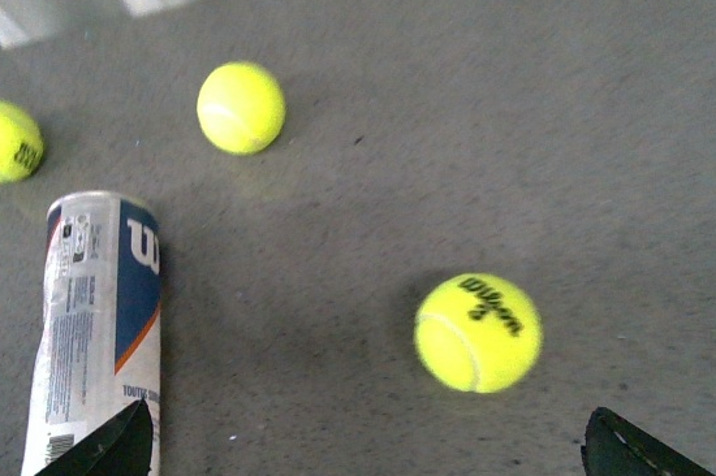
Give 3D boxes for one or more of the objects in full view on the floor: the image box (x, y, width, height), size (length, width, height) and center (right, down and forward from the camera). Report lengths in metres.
- yellow tennis ball: [414, 273, 129, 120]; [0.062, 0.062, 0.064]; [0.067, 0.060, 0.296] m
- yellow tennis ball: [197, 61, 88, 94]; [0.063, 0.048, 0.064]; [-0.088, -0.093, 0.416] m

